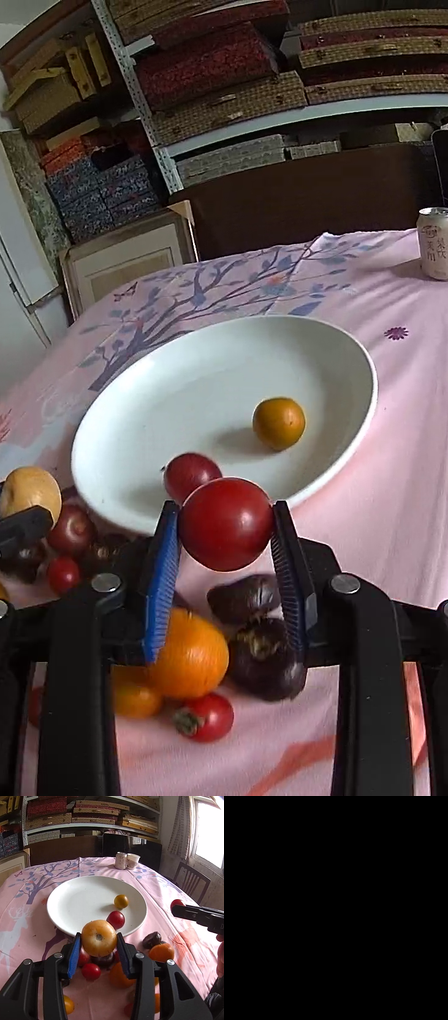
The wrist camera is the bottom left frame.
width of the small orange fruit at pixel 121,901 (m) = 0.039
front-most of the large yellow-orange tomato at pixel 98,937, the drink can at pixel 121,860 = large yellow-orange tomato
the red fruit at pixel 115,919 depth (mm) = 207
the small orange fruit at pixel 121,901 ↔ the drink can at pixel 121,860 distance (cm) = 34.7
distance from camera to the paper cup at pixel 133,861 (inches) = 20.2
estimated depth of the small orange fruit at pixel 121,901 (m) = 0.267
